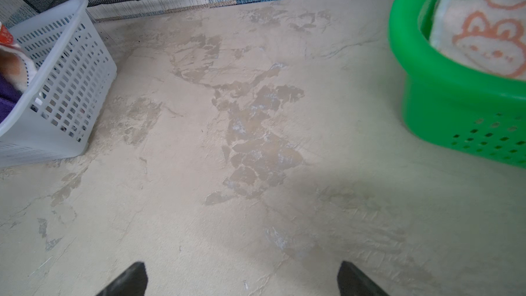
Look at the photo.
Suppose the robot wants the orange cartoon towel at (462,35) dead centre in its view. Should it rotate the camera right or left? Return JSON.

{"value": "right"}

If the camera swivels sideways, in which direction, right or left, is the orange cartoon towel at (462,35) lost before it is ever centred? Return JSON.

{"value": "left"}

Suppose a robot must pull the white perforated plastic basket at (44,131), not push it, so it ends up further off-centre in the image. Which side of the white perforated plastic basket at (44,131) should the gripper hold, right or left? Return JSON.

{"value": "left"}

